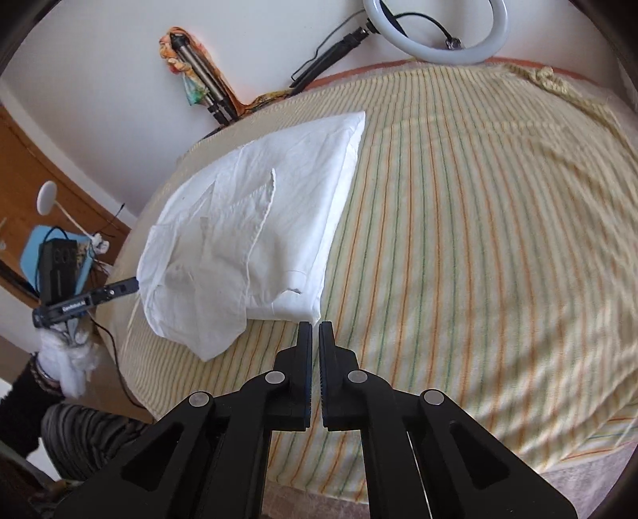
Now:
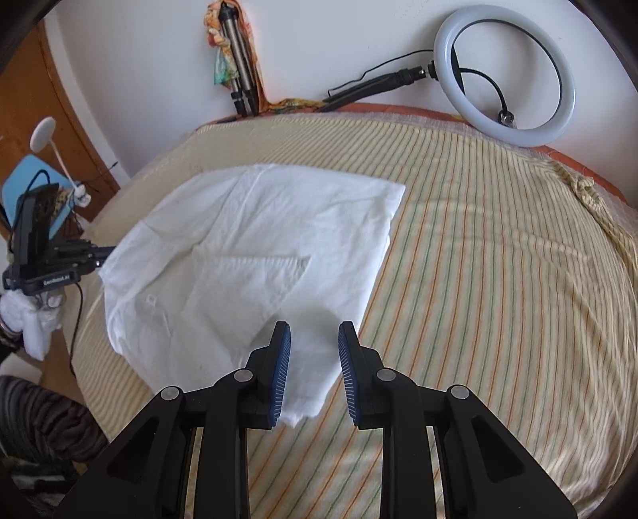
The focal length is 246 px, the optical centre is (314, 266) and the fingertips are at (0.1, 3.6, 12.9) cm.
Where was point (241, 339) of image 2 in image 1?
[243, 253]
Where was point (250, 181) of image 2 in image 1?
[236, 155]
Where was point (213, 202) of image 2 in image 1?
[211, 183]
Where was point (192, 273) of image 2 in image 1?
[202, 233]
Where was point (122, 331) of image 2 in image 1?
[159, 314]
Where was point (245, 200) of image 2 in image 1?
[235, 168]
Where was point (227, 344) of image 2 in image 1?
[236, 265]
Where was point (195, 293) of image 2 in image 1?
[208, 244]
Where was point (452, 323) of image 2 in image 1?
[436, 202]
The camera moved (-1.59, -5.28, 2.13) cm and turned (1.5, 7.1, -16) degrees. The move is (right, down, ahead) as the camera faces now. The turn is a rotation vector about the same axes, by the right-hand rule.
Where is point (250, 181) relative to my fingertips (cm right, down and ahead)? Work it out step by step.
Match in image 1: (236, 155)
Lens distortion: too large to triangulate
Depth ~ 21.3 cm
Right of the camera ~ -5.9 cm
Down from the camera ~ -7.8 cm
Offset = (right, down, depth) - fingertips = (-5.9, -7.8, 21.3) - (0.1, 3.6, 12.9) = (-6.0, -11.4, 8.4) cm
Between the fingers? no
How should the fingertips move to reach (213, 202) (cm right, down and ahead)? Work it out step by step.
Match in image 1: (211, 183)
Lens distortion: too large to triangulate
Depth ~ 21.3 cm
Right of the camera ~ -9.5 cm
Down from the camera ~ -6.0 cm
Offset = (right, down, depth) - fingertips = (-9.5, -6.0, 21.3) - (0.1, 3.6, 12.9) = (-9.6, -9.6, 8.4) cm
Between the fingers? no
